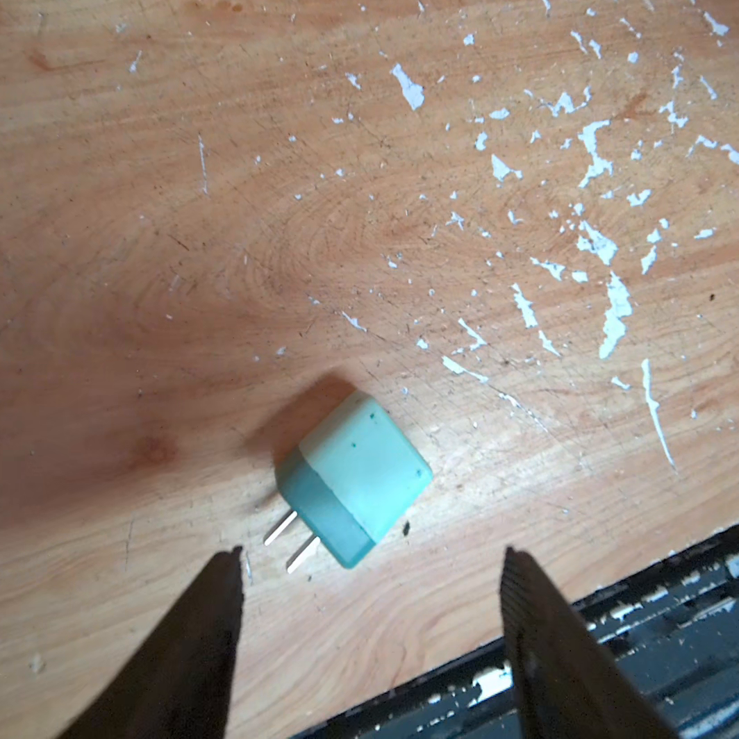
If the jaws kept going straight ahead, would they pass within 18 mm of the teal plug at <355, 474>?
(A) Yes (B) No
(B)
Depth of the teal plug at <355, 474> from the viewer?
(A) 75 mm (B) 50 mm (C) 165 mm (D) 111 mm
(C)
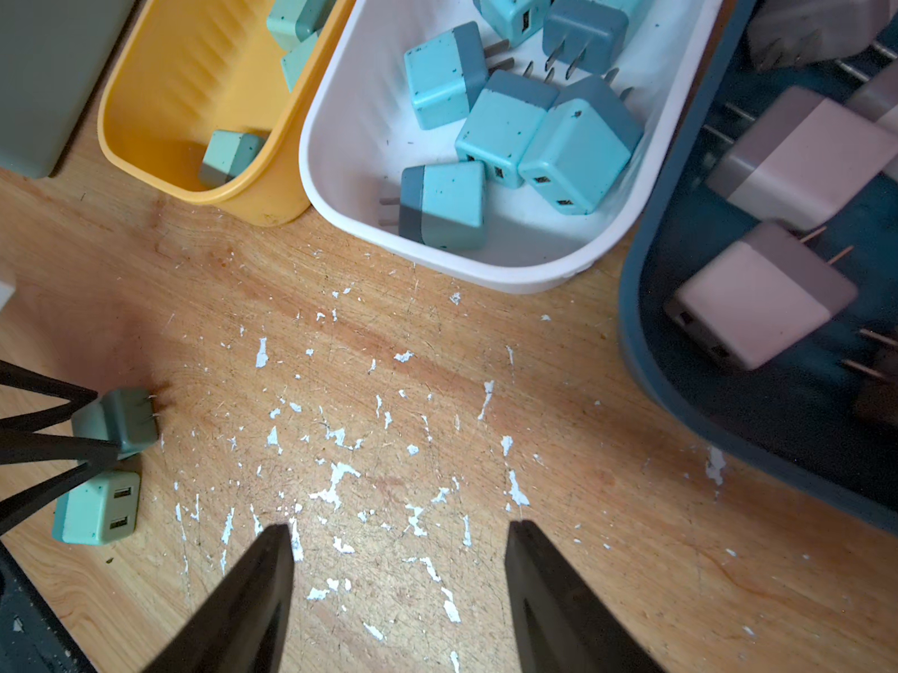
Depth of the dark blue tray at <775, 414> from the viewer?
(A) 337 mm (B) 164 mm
(B)
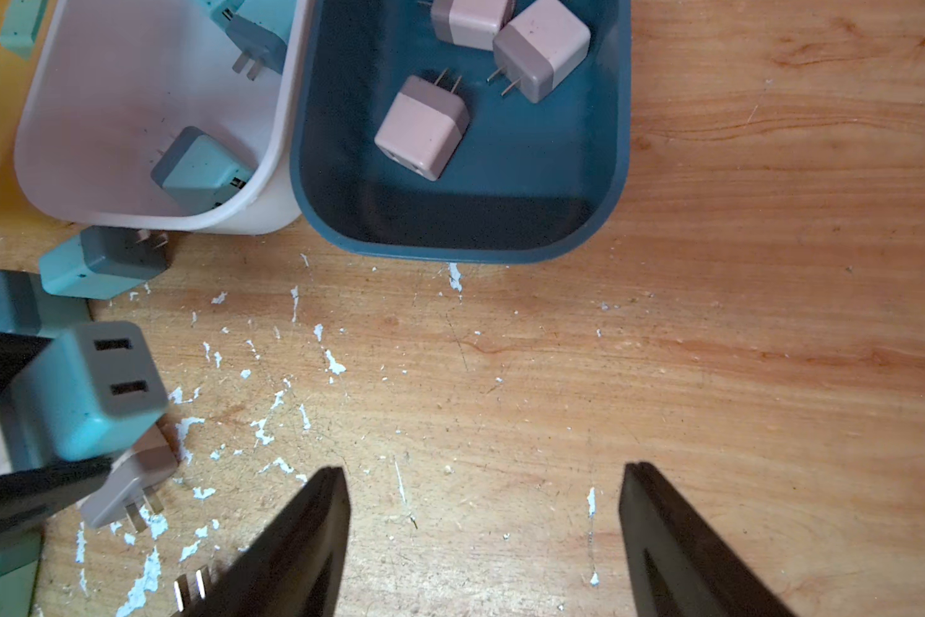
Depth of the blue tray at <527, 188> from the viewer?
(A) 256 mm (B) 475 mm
(A)
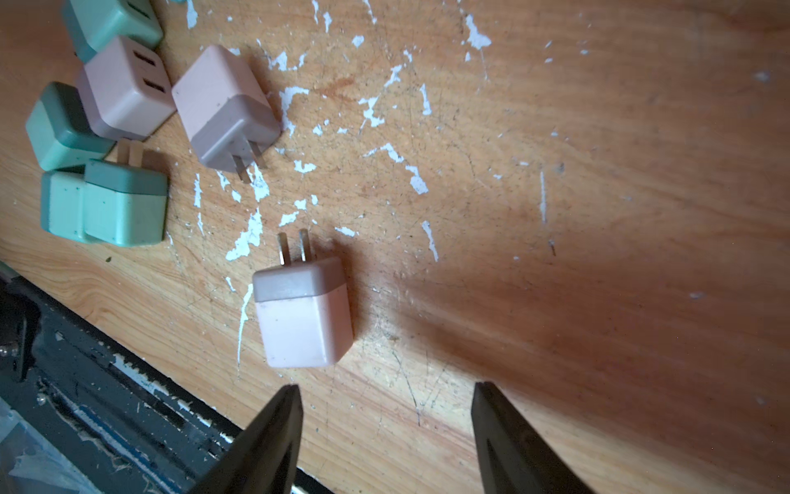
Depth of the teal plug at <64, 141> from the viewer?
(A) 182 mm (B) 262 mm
(A)
